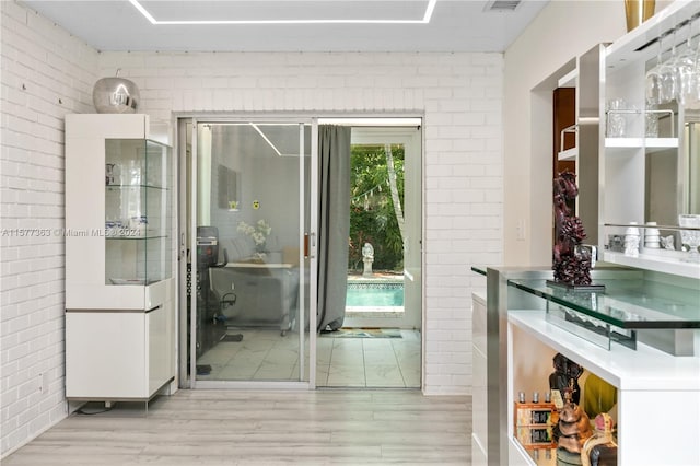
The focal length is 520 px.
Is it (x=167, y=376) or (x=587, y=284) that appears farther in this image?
(x=167, y=376)

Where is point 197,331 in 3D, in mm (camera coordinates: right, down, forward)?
(-1247, 809, 4285)

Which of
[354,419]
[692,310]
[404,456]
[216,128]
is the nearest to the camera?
[692,310]

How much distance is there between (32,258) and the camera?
3258 mm

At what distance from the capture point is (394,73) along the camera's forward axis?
4.09 m

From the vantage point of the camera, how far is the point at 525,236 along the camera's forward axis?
11.8ft

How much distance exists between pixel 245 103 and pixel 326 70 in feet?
2.24

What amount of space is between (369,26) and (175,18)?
1.28 metres

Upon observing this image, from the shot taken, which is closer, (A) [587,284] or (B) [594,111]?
(A) [587,284]

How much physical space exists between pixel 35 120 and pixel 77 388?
179 cm

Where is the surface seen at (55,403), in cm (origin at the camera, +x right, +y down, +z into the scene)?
(-196, 113, 348)

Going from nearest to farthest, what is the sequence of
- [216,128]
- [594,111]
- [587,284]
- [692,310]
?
[692,310] < [587,284] < [594,111] < [216,128]

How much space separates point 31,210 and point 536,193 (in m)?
3.22

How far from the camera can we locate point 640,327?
3.93ft

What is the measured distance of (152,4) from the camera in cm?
322

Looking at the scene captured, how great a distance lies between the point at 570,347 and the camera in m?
1.58

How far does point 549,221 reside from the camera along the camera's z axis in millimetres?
3498

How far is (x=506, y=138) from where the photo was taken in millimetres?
4012

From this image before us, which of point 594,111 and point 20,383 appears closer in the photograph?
point 594,111

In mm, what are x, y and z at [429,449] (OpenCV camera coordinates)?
(468, 1275, 3096)

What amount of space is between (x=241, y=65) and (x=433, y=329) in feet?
8.40

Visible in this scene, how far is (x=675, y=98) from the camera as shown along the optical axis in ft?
5.70

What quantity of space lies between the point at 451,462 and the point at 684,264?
1.83 m
